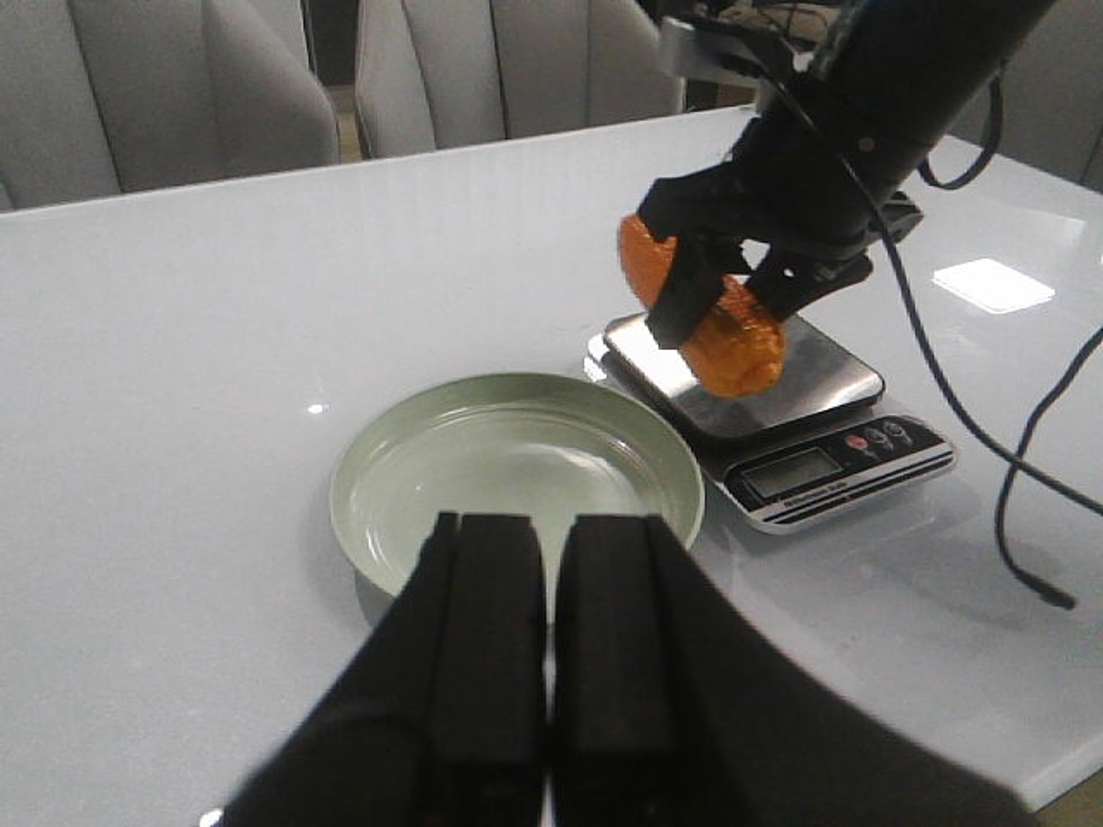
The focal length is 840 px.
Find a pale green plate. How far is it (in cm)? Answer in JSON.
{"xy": [554, 448], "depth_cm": 50.2}
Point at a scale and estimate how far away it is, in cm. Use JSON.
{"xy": [810, 448], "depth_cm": 48.3}
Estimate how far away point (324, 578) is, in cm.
42.6
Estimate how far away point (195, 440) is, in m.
0.515
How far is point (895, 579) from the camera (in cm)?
43.7
